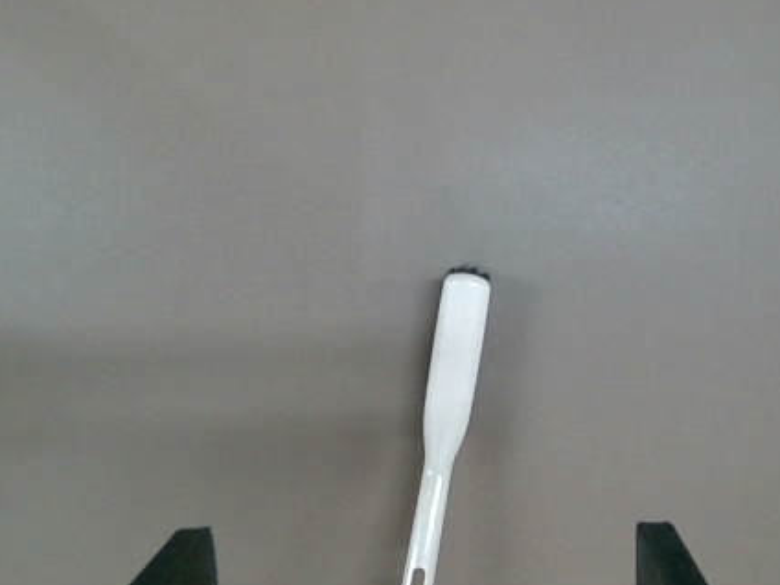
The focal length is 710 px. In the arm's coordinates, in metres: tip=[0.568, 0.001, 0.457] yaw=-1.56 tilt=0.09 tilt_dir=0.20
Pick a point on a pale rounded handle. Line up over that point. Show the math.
Pale rounded handle: at (435, 484)
Going straight down, the gripper lands at: (465, 337)
Gap right in the picture ≈ -0.028 m
Gap up in the picture ≈ -0.124 m
Picture right, in the arm's axes = (cos(yaw), sin(yaw)) = (cos(-1.56), sin(-1.56)) = (0.011, -1.000)
Picture up, in the arm's axes = (-sin(yaw), cos(yaw)) = (1.000, 0.011)
Move = gap right × picture right + gap up × picture up = -0.028 × (0.011, -1.000) + (-0.124) × (1.000, 0.011) = (-0.124, 0.027) m
New position = tip + move = (0.568, 0.001) + (-0.124, 0.027) = (0.444, 0.028) m
Distance to move = √((-0.124)² + 0.027²) = 0.127 m
Lined up before the move (within 0.02 m)? 0.127 ≥ 0.02, so no
